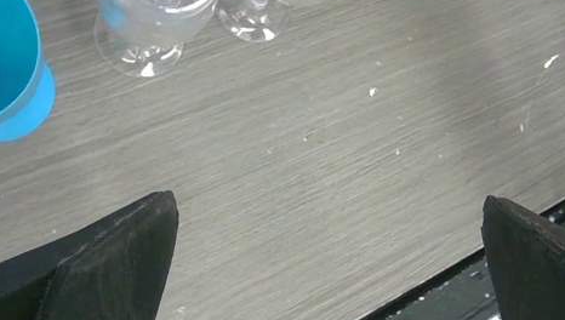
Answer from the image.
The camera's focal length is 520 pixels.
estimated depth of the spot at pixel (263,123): 455 millimetres
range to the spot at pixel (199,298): 438 millimetres
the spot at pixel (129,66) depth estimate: 421 millimetres
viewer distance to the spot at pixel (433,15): 510 millimetres
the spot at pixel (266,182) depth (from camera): 455 millimetres
